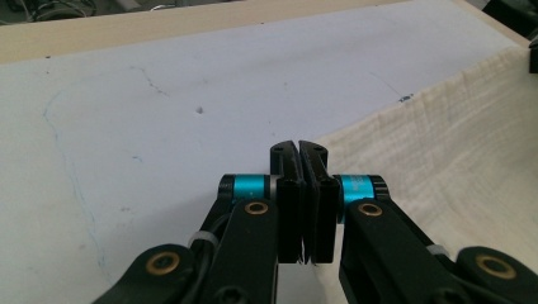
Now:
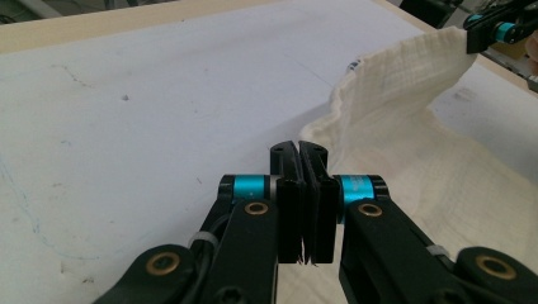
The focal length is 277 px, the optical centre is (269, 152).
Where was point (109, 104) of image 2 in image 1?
[183, 116]
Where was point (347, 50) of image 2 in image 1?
[438, 69]
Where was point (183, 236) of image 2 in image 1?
hidden
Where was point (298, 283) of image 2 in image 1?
out of view
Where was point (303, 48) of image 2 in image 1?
[390, 64]
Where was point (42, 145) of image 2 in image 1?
[114, 158]
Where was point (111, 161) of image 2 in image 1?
[181, 186]
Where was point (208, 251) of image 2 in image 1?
on the gripper
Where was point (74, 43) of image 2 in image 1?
[152, 43]
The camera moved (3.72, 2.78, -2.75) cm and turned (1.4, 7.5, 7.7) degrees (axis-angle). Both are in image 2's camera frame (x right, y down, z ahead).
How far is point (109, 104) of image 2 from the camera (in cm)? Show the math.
Match in image 1: (183, 116)
Lens distortion: small
Without the rotation = (183, 116) rotated by (-1.4, -7.5, -7.7) degrees = (138, 136)
Shift in y = 136 − 104 = 32 px
Pixels from centre = 136 − 152 = -16 px
Depth = (focal length × move down − pixels from centre × move ahead) ÷ shift = (277 × 2.78 − (-16) × (-2.75)) ÷ 32 = (770.06 − 44) ÷ 32 = 726.06 ÷ 32 = 22.7 cm
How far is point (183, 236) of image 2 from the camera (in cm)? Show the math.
Match in image 1: hidden, so can't triangulate
Depth by eye ≈ 17.2 cm
